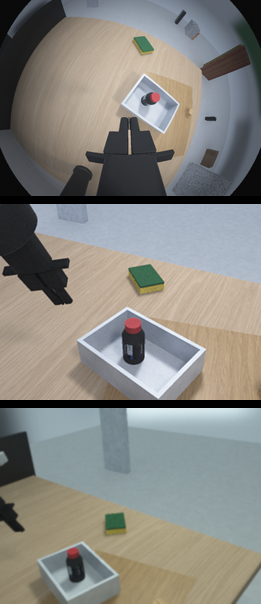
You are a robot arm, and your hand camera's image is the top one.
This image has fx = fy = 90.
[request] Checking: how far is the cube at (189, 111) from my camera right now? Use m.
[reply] 0.355
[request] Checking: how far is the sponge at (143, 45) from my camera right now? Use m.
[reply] 0.363
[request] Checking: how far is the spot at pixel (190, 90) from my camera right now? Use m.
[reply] 0.411
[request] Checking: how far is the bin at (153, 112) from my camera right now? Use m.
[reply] 0.344
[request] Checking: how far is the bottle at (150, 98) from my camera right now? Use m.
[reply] 0.267
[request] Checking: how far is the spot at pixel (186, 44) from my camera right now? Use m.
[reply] 1.732
